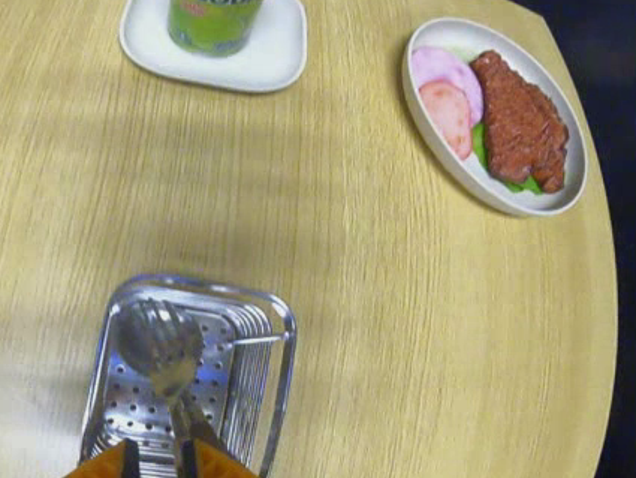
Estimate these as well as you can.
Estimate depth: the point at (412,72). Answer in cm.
34.6 cm.
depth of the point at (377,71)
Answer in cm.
The camera is 37.9 cm from the point at (377,71).
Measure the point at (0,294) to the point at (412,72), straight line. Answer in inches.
13.0 in or so.
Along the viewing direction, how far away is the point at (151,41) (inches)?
About 12.5 in.
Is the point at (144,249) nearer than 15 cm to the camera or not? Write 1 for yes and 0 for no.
0
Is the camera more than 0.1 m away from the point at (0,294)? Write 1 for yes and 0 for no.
1
